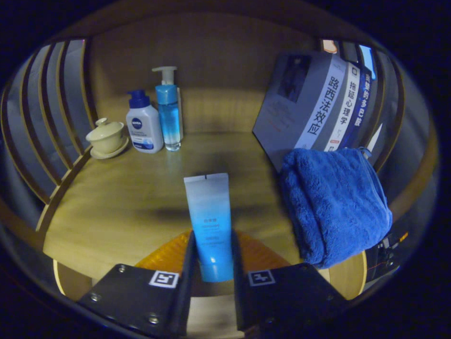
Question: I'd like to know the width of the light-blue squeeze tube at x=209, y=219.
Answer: For the light-blue squeeze tube at x=209, y=219, the width is 3.3 centimetres.

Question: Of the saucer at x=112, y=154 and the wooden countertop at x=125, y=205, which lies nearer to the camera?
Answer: In this photo, of the saucer at x=112, y=154 and the wooden countertop at x=125, y=205, the one closer to the camera is the wooden countertop.

